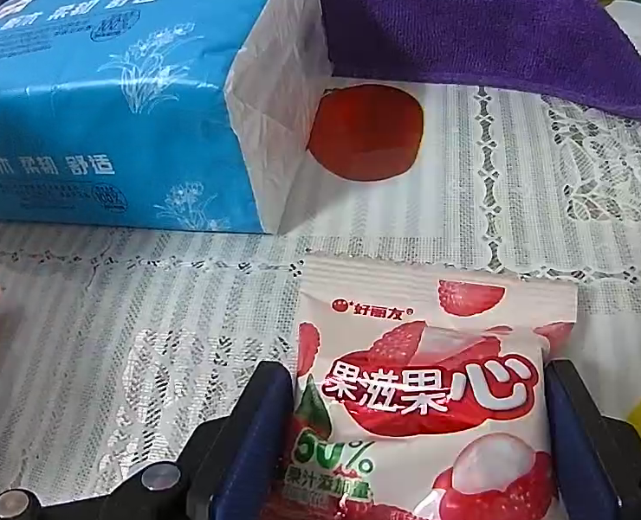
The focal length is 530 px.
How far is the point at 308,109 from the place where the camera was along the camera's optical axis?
0.180m

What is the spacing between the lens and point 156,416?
0.130 m

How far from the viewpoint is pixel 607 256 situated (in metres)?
0.135

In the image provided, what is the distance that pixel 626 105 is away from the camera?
0.538 ft

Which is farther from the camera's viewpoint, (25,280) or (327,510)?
(25,280)

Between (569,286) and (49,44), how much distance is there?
0.168 m

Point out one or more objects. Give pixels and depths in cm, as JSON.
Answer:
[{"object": "purple towel", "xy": [492, 39], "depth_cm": 17.5}, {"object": "blue tissue pack", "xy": [111, 99], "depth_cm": 13.0}, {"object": "lychee candy bag", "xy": [431, 428], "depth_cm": 9.7}]

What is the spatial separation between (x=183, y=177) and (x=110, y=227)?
4.5 centimetres

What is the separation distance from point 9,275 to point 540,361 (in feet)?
0.567

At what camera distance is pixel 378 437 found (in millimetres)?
98

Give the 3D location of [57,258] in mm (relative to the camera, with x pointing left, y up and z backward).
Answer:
(92, 0, -170)

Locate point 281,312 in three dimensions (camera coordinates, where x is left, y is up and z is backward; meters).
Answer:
(0.010, -0.014, -0.143)

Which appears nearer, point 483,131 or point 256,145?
point 256,145

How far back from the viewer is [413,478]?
9.3 centimetres

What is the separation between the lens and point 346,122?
0.612ft

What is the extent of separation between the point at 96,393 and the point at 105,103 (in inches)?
3.05

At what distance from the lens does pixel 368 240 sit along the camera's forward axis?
0.153 m

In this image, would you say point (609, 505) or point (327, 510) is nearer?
point (609, 505)
